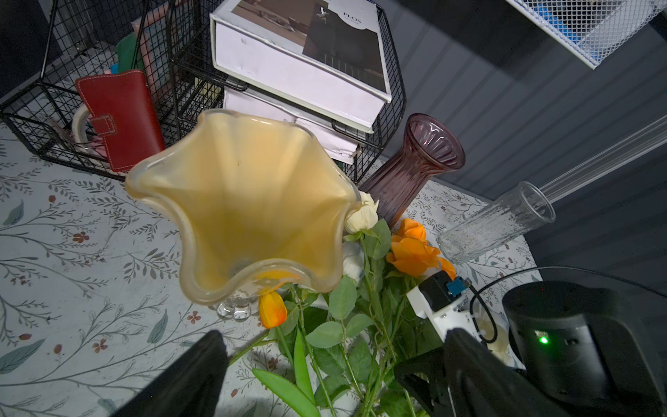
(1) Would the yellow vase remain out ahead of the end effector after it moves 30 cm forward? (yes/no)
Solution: No.
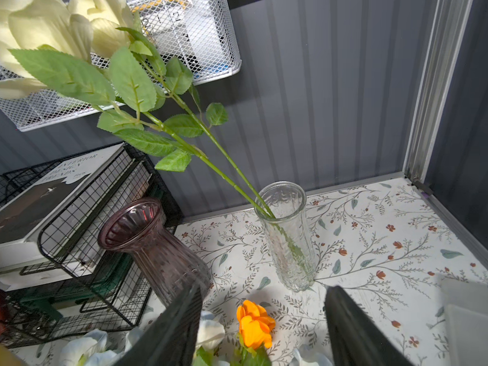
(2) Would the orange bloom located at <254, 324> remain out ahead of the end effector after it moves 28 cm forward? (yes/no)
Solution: No.
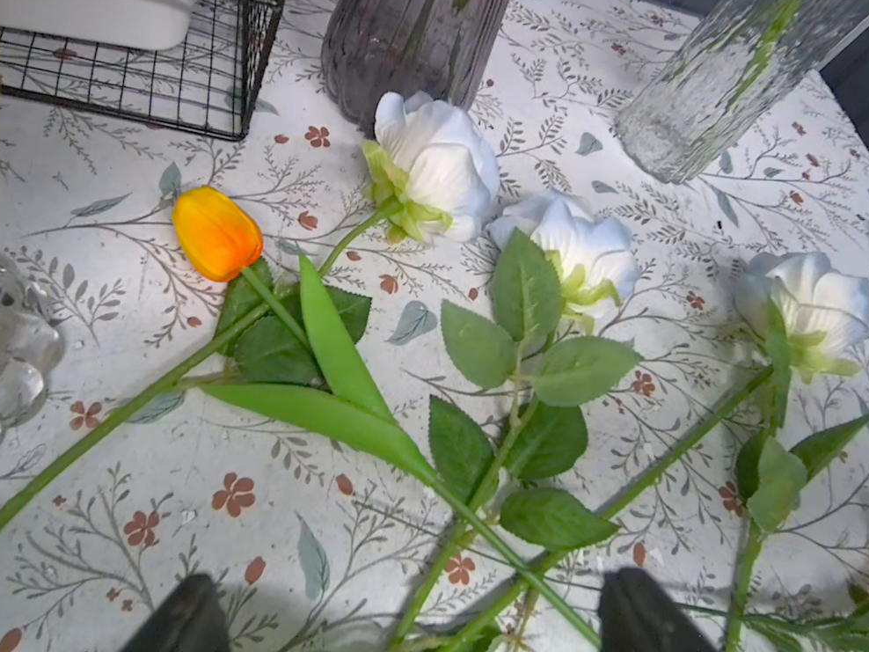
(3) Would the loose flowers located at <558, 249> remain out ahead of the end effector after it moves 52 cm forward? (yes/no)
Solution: No.
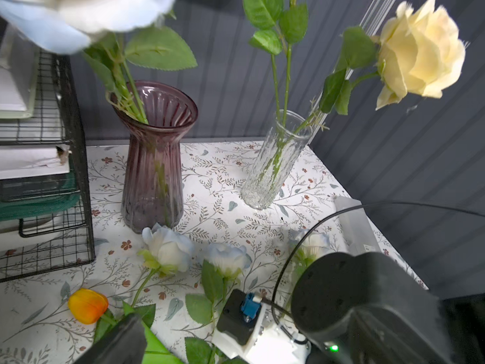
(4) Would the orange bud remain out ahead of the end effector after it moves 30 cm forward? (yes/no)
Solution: No.
